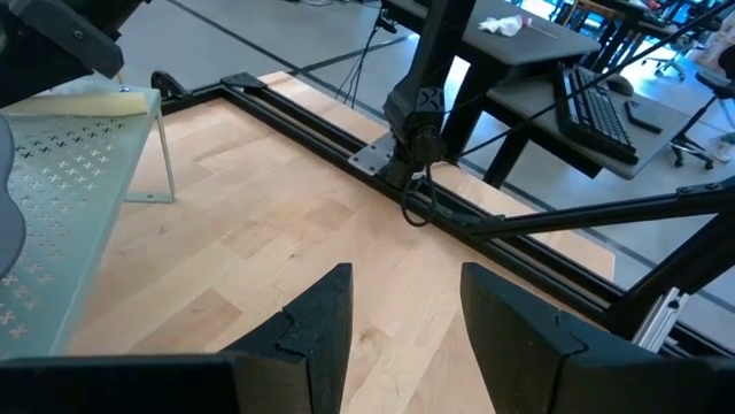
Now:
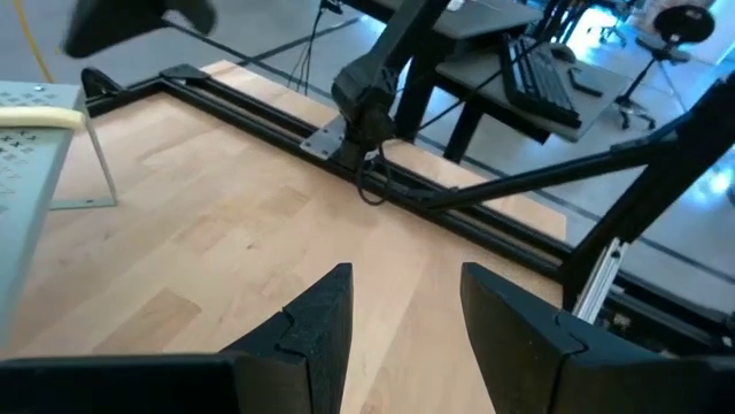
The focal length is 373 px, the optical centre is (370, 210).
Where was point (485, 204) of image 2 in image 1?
[531, 236]
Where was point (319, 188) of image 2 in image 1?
[364, 203]
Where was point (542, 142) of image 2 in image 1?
[593, 176]
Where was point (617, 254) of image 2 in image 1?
[675, 305]
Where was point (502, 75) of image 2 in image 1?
[556, 104]
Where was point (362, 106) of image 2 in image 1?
[413, 125]
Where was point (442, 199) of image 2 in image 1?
[487, 226]
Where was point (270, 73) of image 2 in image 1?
[318, 85]
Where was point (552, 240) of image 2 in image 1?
[600, 280]
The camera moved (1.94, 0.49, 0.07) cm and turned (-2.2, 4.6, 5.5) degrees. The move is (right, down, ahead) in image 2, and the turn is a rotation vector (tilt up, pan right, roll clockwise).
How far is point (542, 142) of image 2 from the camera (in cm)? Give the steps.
Same point in image 1: (593, 176)
Lens distortion: small
With the camera's turn undone = (593, 176) rotated by (2.2, -4.6, -5.5) degrees = (550, 144)
Disparity in x = 550 - 542 = 8 px, too small to triangulate
Estimated depth: about 82.9 cm
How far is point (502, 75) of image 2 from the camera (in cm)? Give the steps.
Same point in image 1: (556, 104)
Lens distortion: small
With the camera's turn undone = (556, 104) rotated by (2.2, -4.6, -5.5) degrees = (511, 77)
Disparity in x = 511 - 502 = 9 px, too small to triangulate
Estimated depth: about 88.5 cm
